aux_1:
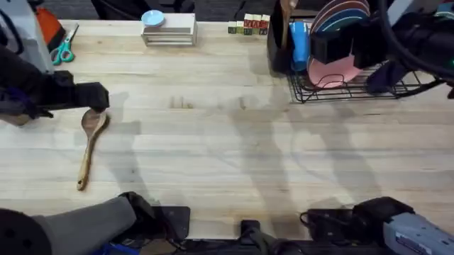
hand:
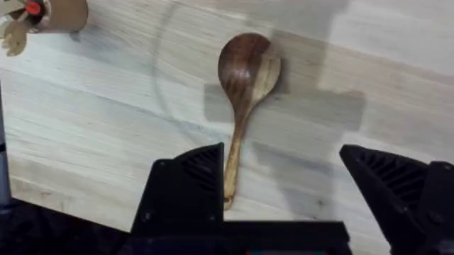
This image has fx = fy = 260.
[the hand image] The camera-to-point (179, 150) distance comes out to 36.1 centimetres.
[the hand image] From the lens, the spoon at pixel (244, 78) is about 30.0 centimetres away.
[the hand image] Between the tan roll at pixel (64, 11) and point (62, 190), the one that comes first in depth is the tan roll at pixel (64, 11).
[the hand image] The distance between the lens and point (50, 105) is 36.5 centimetres.
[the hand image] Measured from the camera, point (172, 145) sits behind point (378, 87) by 6.6 centimetres.
